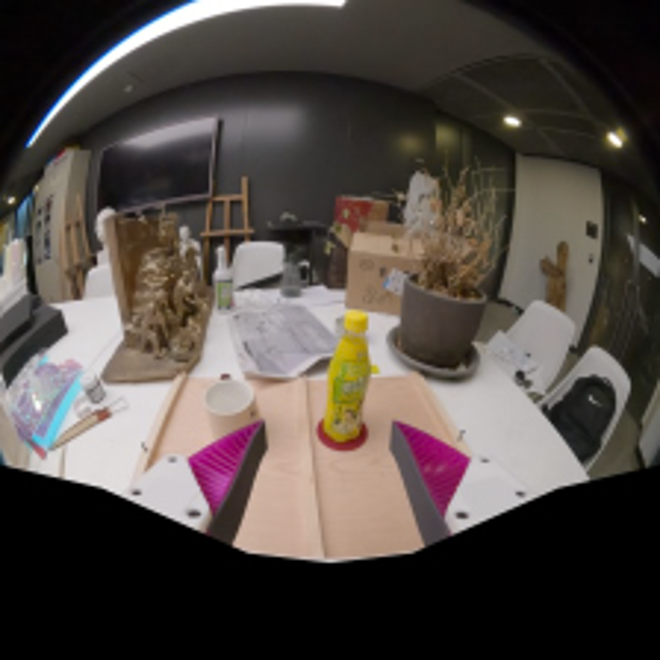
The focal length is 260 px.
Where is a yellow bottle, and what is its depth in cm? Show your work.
Position in the image: (349, 375)
Edges: (331, 374), (366, 379)
Span in pixels = sqrt((366 - 331)**2 + (379 - 374)**2) = 35 px
Actual span ~ 5.0 cm
Distance from the camera = focal length * actual span / span in pixels = 260 * 5.0 / 35 = 37.1 cm
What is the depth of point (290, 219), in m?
1.950
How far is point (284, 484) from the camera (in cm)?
33.3
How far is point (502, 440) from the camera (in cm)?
40.6
